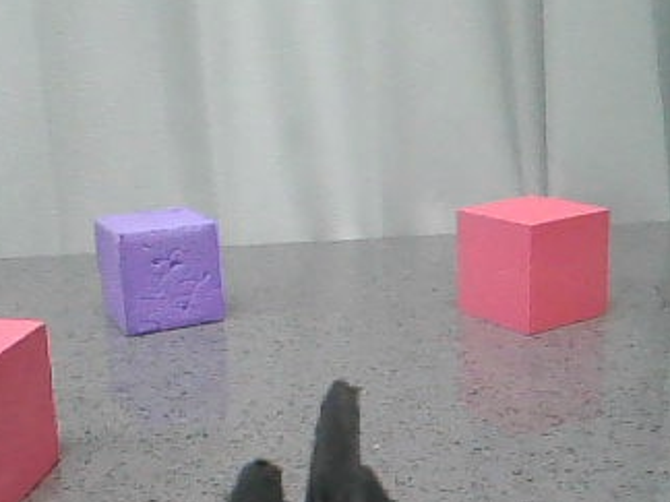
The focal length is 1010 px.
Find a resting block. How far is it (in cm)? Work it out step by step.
Location: (158, 257)
Endpoints: (101, 277), (220, 263)
Size in the image = √((220 − 101)² + (277 − 263)²) = 120 px
Actual size ≈ 7.0 cm
Distance from the camera = focal length × actual size ÷ size in the image = 1010 × 7.0 ÷ 120 = 58.9 cm
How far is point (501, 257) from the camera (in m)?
0.55
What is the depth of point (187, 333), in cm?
57.9
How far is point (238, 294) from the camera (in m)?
0.66
